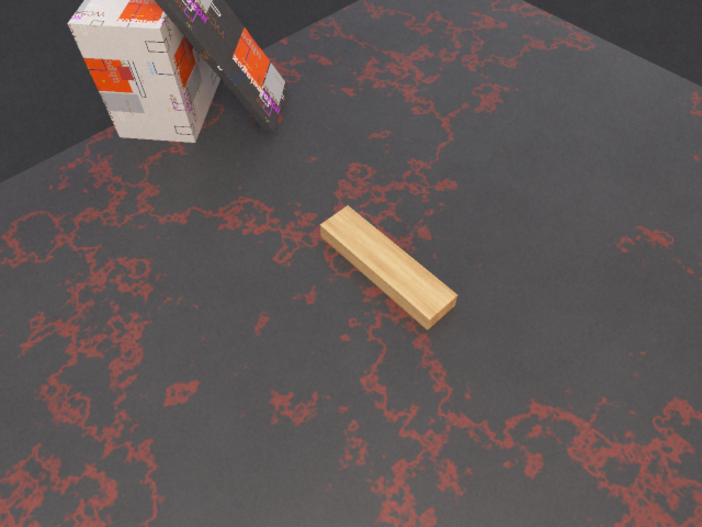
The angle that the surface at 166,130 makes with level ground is 90°.
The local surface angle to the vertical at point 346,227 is 90°.
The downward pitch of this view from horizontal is 55°.
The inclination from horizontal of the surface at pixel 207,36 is 61°.
